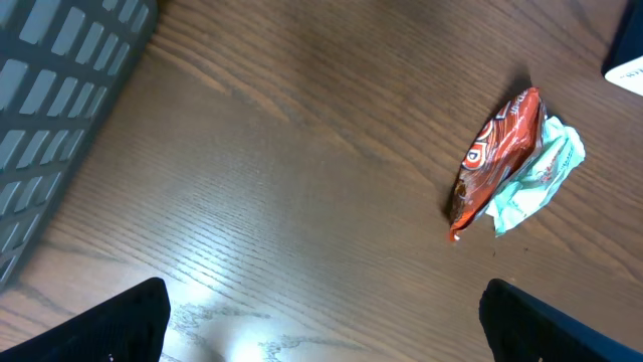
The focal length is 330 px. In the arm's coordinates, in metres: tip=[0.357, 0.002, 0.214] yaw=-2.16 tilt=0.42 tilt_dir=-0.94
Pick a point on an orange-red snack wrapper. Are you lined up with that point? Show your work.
Orange-red snack wrapper: pixel (507, 144)
Where the gripper would land: (287, 201)
Error right in the image ~ 0.207 m
Error up in the image ~ 0.059 m
Image right, in the arm's axes = (cos(yaw), sin(yaw)) = (cos(-2.16), sin(-2.16)) = (-0.556, -0.831)
Image up, in the arm's axes = (-sin(yaw), cos(yaw)) = (0.831, -0.556)
Move = error right * image right + error up * image up = 0.207 * (-0.556, -0.831) + 0.059 * (0.831, -0.556) = (-0.066, -0.205) m
Goal = tip + move = (0.357, 0.002) + (-0.066, -0.205) = (0.291, -0.203) m
Distance to move = sqrt((-0.066)**2 + (-0.205)**2) = 0.215 m
Lined up (within 0.02 m)? 0.215 >= 0.02, so no
